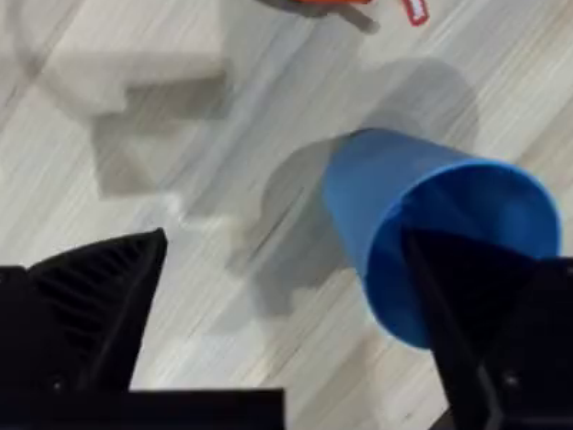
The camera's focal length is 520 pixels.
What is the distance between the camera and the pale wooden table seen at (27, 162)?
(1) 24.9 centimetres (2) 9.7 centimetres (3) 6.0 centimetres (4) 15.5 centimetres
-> (1)
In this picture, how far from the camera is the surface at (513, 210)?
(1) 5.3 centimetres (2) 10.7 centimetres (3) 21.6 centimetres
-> (3)
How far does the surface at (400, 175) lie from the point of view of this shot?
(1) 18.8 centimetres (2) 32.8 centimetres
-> (1)
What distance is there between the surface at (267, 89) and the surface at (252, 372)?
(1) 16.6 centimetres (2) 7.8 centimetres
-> (1)
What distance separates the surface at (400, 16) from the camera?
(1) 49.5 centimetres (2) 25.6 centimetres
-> (2)
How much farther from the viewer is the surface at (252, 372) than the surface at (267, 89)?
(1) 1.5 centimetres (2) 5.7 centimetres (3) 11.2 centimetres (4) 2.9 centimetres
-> (2)
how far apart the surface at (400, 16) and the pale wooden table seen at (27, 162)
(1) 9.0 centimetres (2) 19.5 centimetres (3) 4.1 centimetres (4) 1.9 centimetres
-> (2)
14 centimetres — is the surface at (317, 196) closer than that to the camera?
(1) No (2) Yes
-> (1)
